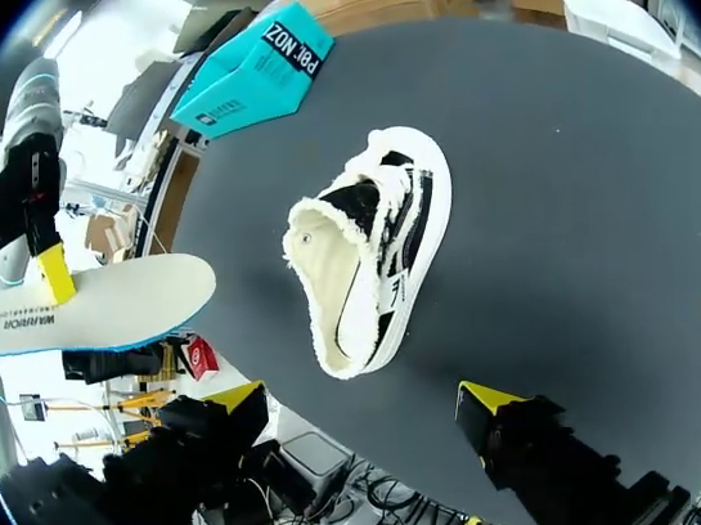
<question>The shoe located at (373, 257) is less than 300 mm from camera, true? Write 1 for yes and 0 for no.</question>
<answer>1</answer>
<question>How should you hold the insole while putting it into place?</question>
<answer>Gently by one end, keeping it flat.</answer>
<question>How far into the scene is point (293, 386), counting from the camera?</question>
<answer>approximately 323 mm</answer>
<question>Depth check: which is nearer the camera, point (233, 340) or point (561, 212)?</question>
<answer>point (561, 212)</answer>
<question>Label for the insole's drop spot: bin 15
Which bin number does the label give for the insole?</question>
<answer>The label gives bin 15.</answer>
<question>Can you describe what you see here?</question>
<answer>A black and white shoe with frayed edges sits on a dark round table near a crumpled teal package, while another robot arm at the left holds a white insole over a cluttered room.</answer>
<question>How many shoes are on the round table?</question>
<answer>There is one shoe on the table.</answer>
